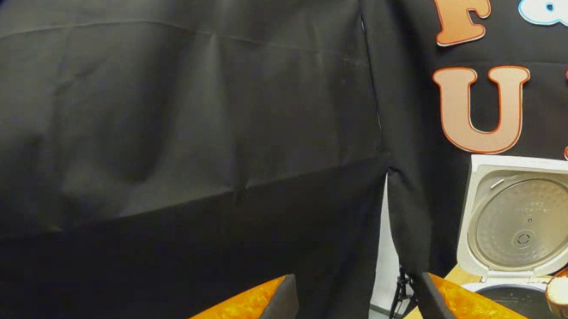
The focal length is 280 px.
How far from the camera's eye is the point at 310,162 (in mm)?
772

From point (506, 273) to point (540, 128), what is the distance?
507 mm

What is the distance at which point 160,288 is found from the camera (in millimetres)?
496

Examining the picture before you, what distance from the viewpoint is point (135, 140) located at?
1.525ft

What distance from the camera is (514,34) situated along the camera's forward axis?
53.6 cm

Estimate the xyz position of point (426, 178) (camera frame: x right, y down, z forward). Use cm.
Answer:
(56.2, 8.6, 97.8)

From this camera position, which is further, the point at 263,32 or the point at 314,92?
the point at 314,92

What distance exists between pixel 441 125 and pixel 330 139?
42.8 centimetres

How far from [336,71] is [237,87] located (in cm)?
43.2

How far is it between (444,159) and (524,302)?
688mm

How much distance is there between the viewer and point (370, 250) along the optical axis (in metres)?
1.114

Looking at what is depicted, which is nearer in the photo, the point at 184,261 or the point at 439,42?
the point at 184,261

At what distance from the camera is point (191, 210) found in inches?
21.18

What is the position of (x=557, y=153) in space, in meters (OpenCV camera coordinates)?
(0.738, -0.029, 0.475)

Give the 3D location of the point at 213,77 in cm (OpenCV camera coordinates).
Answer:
(-16.7, -20.6, 58.3)

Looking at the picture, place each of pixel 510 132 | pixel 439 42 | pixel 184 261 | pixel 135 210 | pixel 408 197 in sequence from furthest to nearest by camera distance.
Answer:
pixel 408 197
pixel 439 42
pixel 510 132
pixel 184 261
pixel 135 210

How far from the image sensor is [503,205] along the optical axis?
326mm

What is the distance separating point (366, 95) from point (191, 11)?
751mm

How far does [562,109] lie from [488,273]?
567mm

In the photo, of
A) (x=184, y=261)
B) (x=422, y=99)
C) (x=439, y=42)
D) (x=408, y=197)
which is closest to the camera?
(x=184, y=261)

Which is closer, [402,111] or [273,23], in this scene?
[273,23]

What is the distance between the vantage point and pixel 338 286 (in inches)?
41.01

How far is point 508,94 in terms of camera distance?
59.8cm
